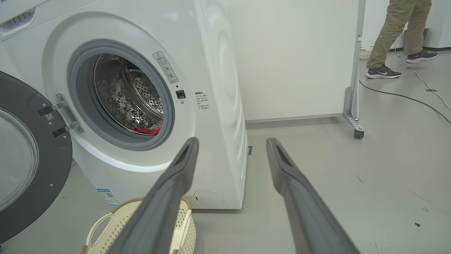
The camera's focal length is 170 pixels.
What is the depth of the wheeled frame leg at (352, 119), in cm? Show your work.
Real size ≈ 25.3 cm
Edge pixels: (345, 93), (358, 138)
Size in pixels = √((358 − 345)² + (138 − 93)²) = 47 px
Depth = focal length × real size / size in pixels = 170 × 25.3 / 47 = 91.5 cm
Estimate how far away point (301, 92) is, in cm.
95.5
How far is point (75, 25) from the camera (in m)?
0.400
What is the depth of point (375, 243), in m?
0.470
